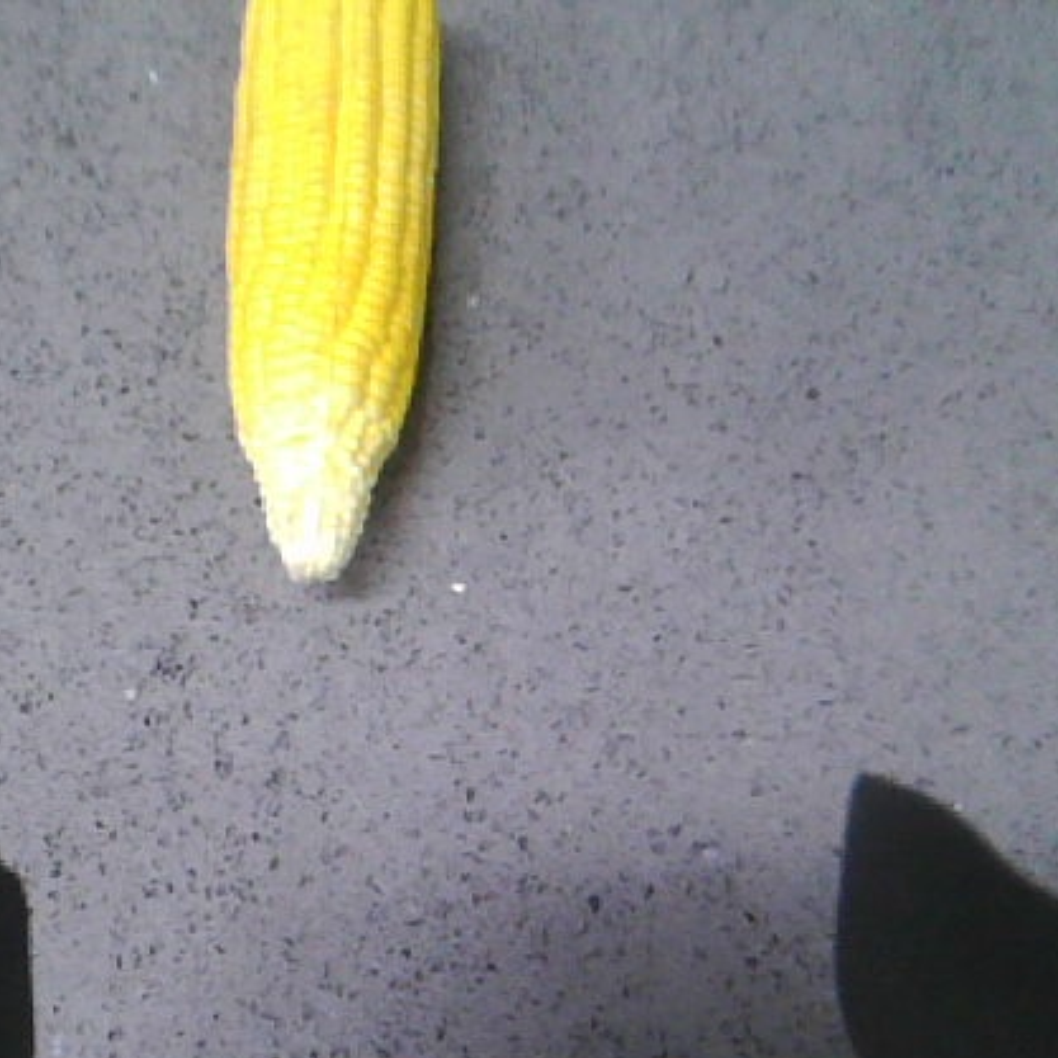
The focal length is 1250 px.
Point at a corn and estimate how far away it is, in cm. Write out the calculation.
Location: (333, 176)
Endpoints: (230, 282), (425, 294)
Size in pixels = √((425 - 230)² + (294 - 282)²) = 195 px
Actual size ≈ 4.4 cm
Depth = focal length × actual size / size in pixels = 1250 × 4.4 / 195 = 28.2 cm
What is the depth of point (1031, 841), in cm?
26.0
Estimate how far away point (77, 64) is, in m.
0.36
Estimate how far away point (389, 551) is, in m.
0.29
